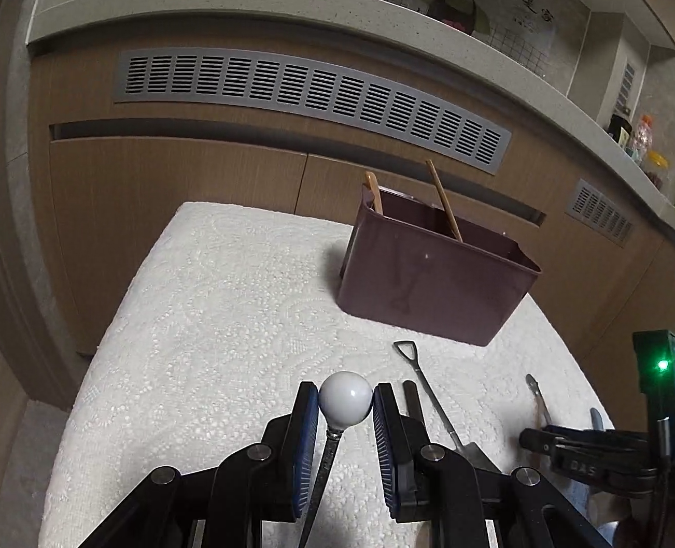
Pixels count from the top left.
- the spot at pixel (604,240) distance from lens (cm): 54.7
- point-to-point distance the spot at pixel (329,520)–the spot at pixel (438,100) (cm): 48.2
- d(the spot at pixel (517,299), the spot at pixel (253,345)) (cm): 25.3
